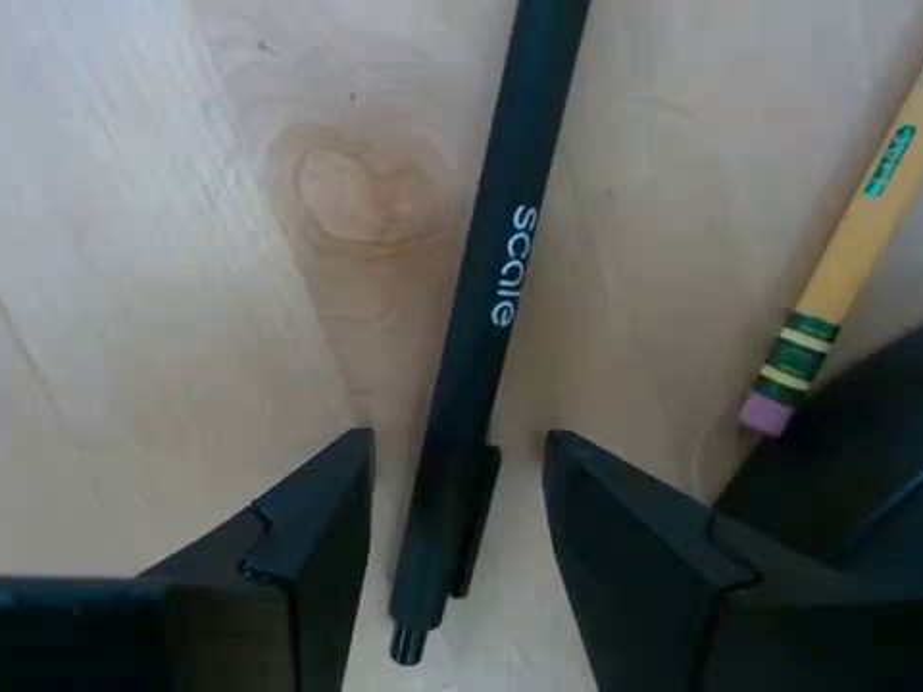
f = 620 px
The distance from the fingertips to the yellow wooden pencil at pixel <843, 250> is seven centimetres.
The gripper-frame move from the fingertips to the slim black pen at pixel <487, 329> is one centimetre right, three centimetres up and one centimetre back.
